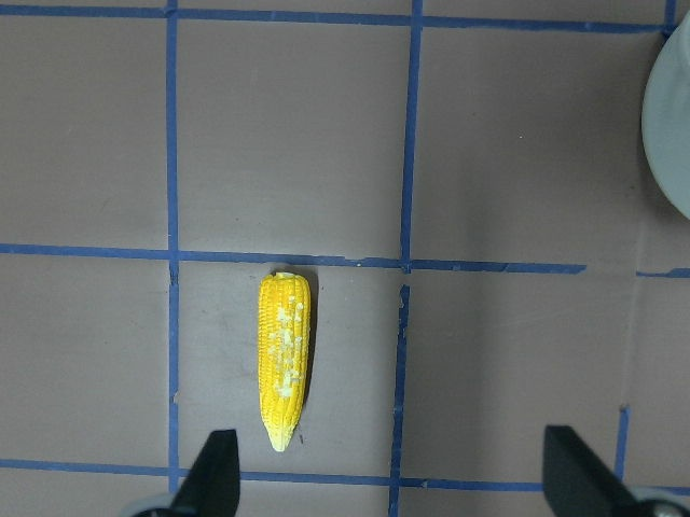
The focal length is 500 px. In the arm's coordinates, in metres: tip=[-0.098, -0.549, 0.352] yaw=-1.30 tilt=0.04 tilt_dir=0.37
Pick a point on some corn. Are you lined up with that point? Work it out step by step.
Corn: pixel (284, 293)
Spot straight below the gripper: (364, 292)
Error right in the picture ≈ -0.077 m
Error up in the picture ≈ 0.006 m
Picture right, in the arm's axes = (cos(yaw), sin(yaw)) = (cos(-1.30), sin(-1.30)) = (0.267, -0.964)
Picture up, in the arm's axes = (-sin(yaw), cos(yaw)) = (0.964, 0.267)
Move = error right × picture right + error up × picture up = -0.077 × (0.267, -0.964) + 0.006 × (0.964, 0.267) = (-0.015, 0.076) m
New position = tip + move = (-0.098, -0.549) + (-0.015, 0.076) = (-0.113, -0.473) m
Length of the move = √((-0.015)² + 0.076²) = 0.077 m
Lined up (within 0.02 m)? 0.077 ≥ 0.02, so no
